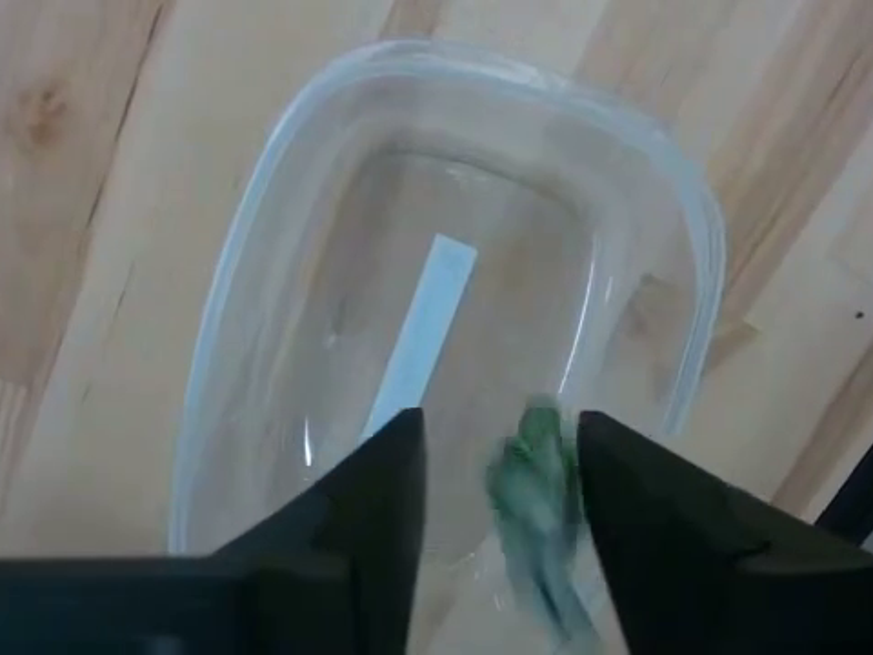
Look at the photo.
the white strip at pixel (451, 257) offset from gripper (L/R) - Left by 1.0 cm.
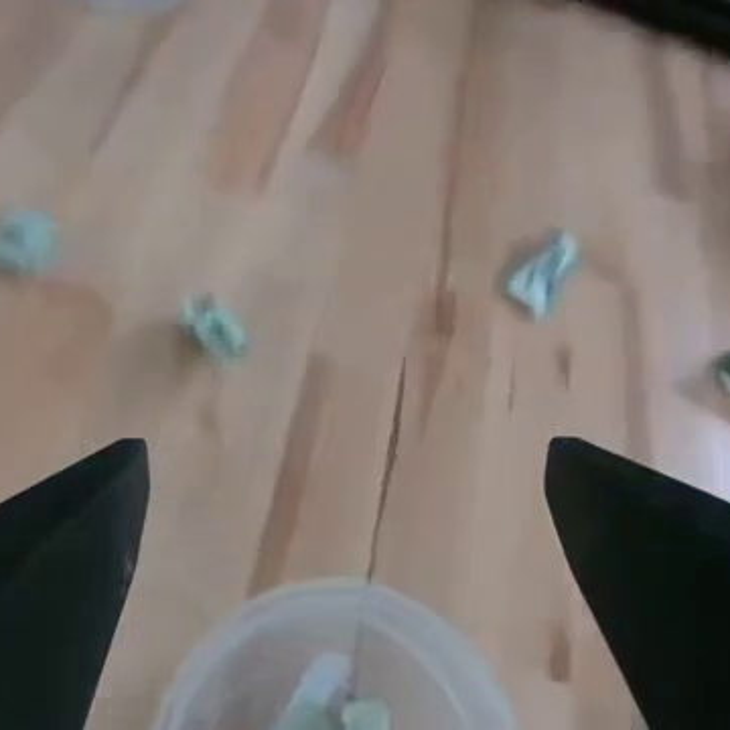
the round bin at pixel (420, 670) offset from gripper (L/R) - Right by 2.7 cm.
